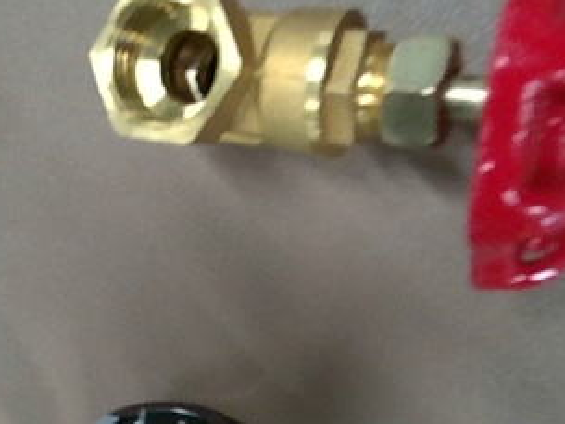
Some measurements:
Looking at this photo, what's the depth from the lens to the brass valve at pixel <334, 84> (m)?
0.109 metres
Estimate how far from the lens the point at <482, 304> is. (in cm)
13.9 centimetres
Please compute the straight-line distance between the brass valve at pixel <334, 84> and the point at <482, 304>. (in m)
0.056 metres
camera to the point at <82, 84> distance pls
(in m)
0.151 metres
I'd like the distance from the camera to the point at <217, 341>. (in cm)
15.4 centimetres
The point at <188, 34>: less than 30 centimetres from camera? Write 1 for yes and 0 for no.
1
